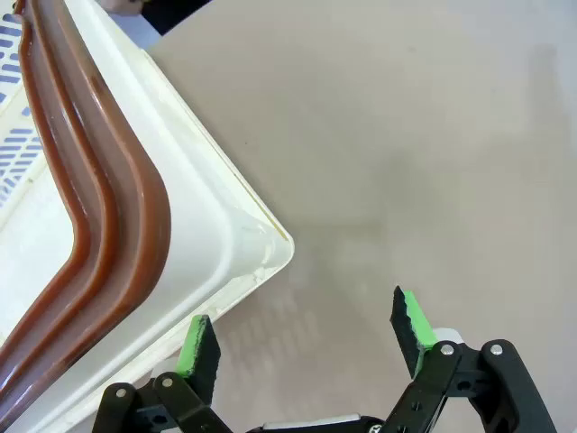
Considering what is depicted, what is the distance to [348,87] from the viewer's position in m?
0.26

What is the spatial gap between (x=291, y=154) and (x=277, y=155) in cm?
1.2

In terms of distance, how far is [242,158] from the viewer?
0.26 metres

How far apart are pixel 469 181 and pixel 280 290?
0.17m

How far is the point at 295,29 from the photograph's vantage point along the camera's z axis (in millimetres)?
268

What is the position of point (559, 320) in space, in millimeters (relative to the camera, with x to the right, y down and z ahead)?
(243, 89, 212)

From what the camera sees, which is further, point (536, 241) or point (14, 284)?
point (14, 284)

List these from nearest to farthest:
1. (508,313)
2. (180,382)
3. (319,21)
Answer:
(180,382) → (508,313) → (319,21)

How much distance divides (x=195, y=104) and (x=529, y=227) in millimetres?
313

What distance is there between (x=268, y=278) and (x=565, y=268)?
0.870 feet

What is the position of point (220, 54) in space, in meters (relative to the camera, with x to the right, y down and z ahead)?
(-0.065, -0.157, 0.276)

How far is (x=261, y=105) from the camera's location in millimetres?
265

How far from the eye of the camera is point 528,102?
0.763 feet

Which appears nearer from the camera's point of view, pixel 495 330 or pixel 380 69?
pixel 495 330

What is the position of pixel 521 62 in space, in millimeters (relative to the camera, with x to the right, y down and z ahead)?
(227, -155, 236)

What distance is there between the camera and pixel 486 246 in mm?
230

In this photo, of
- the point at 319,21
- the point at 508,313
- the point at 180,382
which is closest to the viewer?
the point at 180,382

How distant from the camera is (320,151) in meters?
0.26

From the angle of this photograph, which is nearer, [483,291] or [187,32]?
[483,291]

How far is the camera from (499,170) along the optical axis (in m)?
0.23

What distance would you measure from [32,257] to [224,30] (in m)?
0.32

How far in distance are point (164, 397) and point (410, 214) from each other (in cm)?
21.1

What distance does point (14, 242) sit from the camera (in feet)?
0.95
